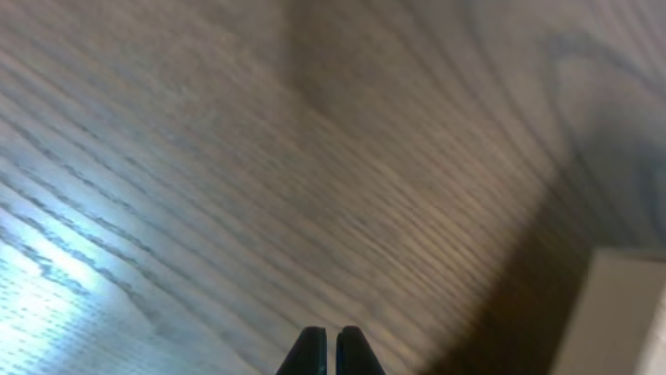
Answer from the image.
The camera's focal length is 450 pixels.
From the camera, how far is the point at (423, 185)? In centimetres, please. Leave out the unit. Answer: 25.0
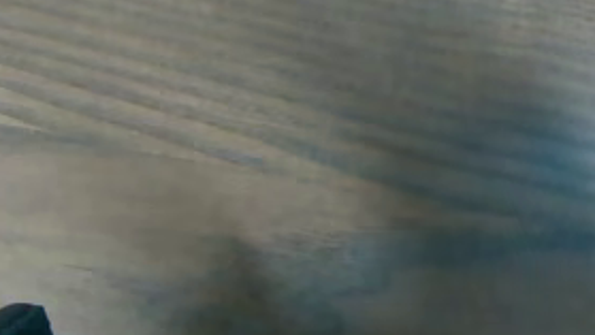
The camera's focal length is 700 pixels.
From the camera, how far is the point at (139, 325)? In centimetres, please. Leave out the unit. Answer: 18.2
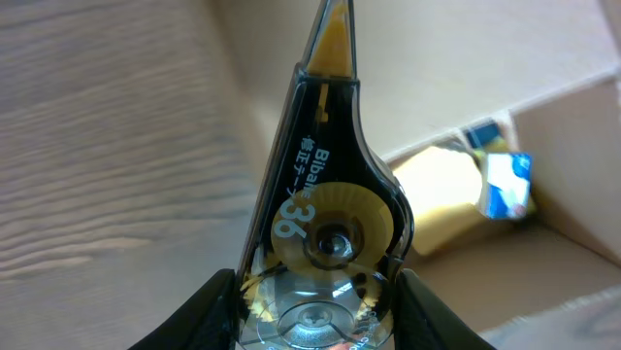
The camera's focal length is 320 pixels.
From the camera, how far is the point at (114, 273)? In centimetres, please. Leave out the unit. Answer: 29.9
